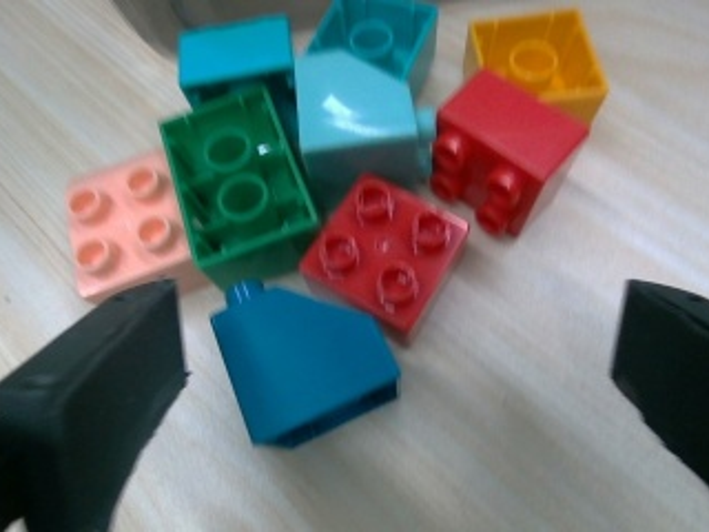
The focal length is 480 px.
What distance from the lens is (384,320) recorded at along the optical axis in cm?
11.4

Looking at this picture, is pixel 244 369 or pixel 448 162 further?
pixel 448 162

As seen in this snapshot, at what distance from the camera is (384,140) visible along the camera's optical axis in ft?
0.39

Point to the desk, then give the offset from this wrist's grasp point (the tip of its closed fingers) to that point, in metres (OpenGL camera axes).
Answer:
[574,420], offset (0.045, -0.031, -0.005)

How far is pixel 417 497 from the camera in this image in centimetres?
11.3

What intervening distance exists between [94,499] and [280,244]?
7.2 centimetres

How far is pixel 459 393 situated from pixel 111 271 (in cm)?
9.4

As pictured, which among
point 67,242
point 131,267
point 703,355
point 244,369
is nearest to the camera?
point 703,355

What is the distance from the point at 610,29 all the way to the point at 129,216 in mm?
166

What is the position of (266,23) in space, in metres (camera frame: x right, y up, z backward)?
(-0.025, 0.068, -0.135)

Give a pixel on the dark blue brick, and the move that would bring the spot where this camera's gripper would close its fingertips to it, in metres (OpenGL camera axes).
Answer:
(304,360), offset (-0.019, -0.012, 0.016)

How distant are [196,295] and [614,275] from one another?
117 millimetres

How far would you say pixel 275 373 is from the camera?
0.315ft

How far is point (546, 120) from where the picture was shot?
114mm

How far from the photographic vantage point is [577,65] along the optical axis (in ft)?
0.45

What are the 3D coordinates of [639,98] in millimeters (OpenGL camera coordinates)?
(90, 53, -152)

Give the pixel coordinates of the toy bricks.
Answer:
(331, 200)

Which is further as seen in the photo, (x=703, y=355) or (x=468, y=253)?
(x=468, y=253)

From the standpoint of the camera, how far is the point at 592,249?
0.438 feet

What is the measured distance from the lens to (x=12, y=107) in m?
0.17
